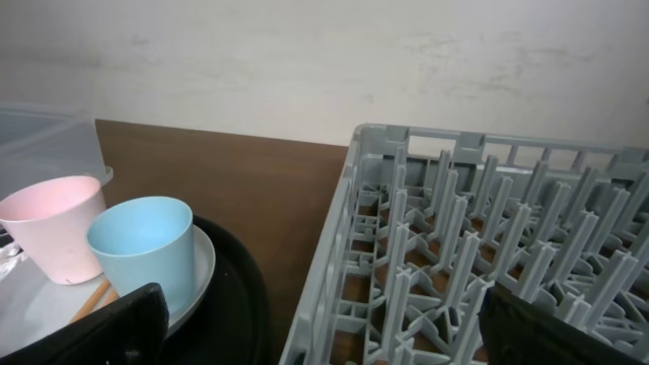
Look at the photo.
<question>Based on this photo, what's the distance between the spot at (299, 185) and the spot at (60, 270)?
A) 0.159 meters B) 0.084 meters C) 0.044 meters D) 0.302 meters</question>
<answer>D</answer>
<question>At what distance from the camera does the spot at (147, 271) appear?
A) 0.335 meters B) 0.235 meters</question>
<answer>B</answer>
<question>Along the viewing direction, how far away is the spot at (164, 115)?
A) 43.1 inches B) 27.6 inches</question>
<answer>B</answer>
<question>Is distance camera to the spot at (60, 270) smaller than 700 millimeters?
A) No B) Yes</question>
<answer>B</answer>
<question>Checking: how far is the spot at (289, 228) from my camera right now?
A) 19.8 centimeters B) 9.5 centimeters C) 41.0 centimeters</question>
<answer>C</answer>
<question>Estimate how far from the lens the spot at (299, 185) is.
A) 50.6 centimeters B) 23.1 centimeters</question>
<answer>A</answer>
